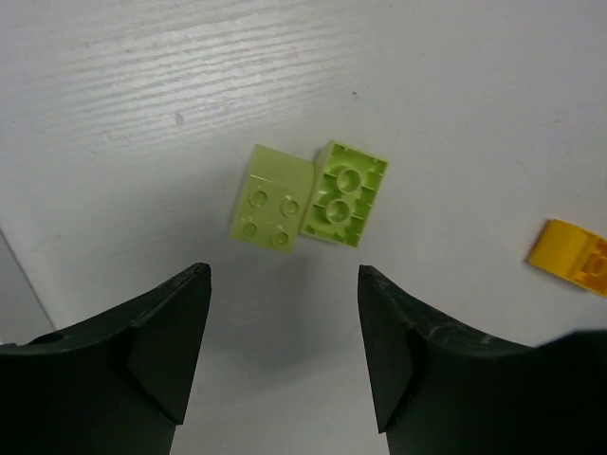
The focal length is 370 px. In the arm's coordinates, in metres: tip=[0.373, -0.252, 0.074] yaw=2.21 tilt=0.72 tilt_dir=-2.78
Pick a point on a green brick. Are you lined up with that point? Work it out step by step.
Green brick: at (348, 177)
Spot straight below the gripper: (268, 249)
Gap right in the image ≈ 0.040 m
Gap up in the image ≈ 0.035 m
Image right, in the arm's axes = (cos(yaw), sin(yaw)) = (cos(2.21), sin(2.21)) = (-0.597, 0.803)
Image up, in the arm's axes = (-sin(yaw), cos(yaw)) = (-0.803, -0.597)
Move = gap right × image right + gap up × image up = 0.040 × (-0.597, 0.803) + 0.035 × (-0.803, -0.597) = (-0.052, 0.011) m
New position = tip + move = (0.373, -0.252) + (-0.052, 0.011) = (0.321, -0.241) m
Distance to move = √((-0.052)² + 0.011²) = 0.053 m
Lined up (within 0.02 m)? 0.053 ≥ 0.02, so no
